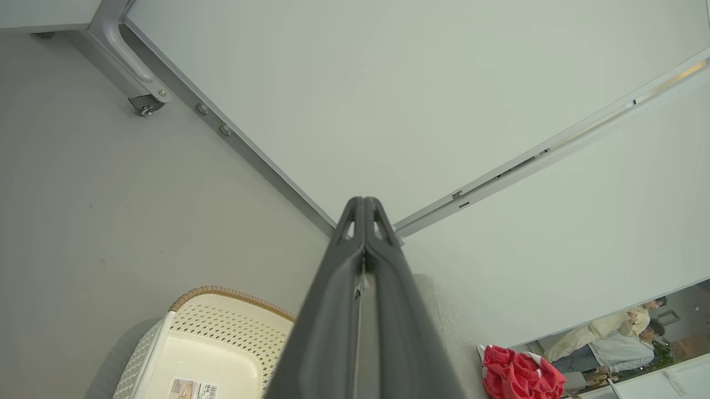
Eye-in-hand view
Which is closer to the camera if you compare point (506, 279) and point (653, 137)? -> Point (653, 137).
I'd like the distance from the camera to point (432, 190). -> 88.4 cm.
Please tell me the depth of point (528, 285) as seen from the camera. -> 109.9 cm.
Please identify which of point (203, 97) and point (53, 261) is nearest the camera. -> Point (53, 261).
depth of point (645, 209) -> 88.2 cm.
